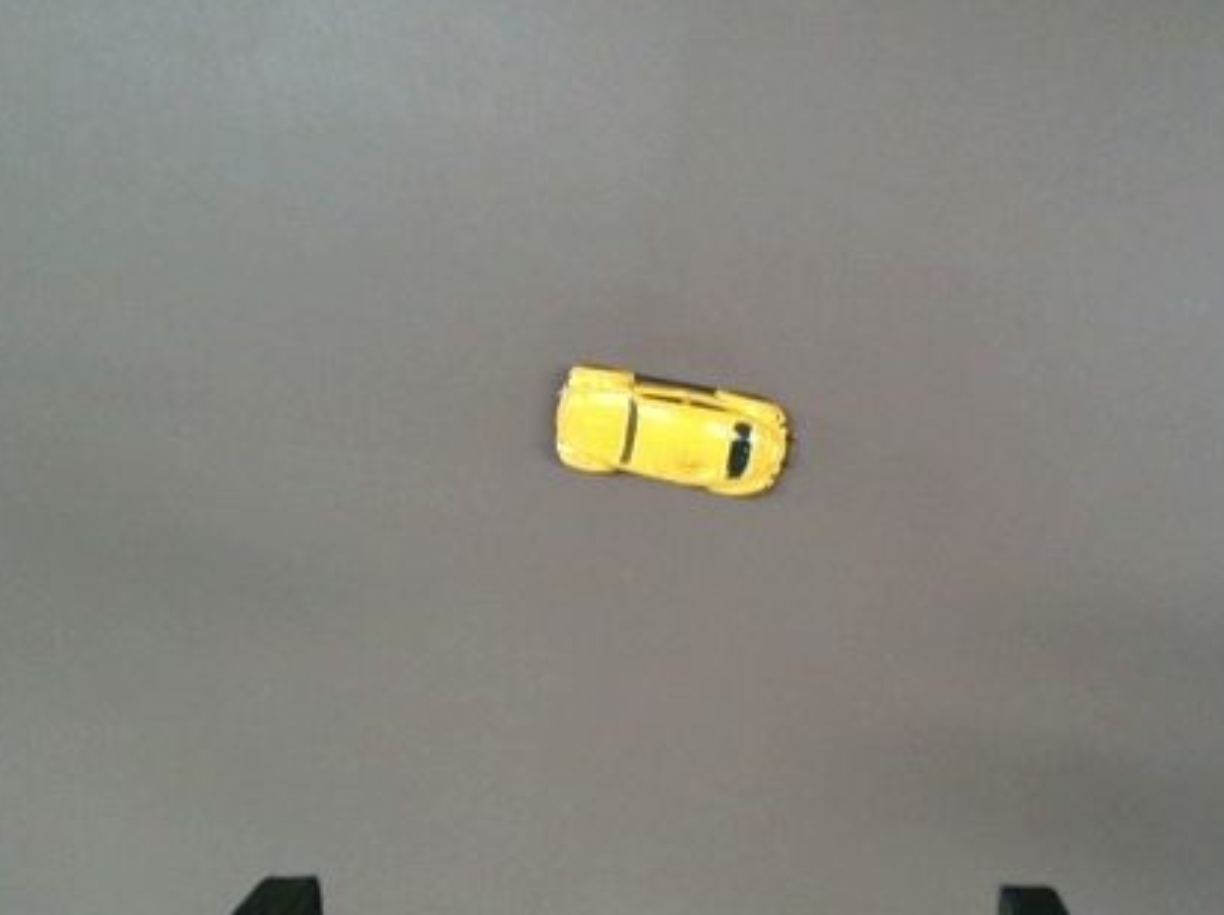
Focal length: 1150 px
Q1. Please estimate the real-world length of the yellow beetle car seen at (x=674, y=427), taking its longest visible dimension. (Unit: millimeters) A rough figure will do. Number only.
A1. 109

Q2. Hey, how wide's the yellow beetle car seen at (x=674, y=427)? (Unit: millimeters) A rough figure will do. Number only.
A2. 44

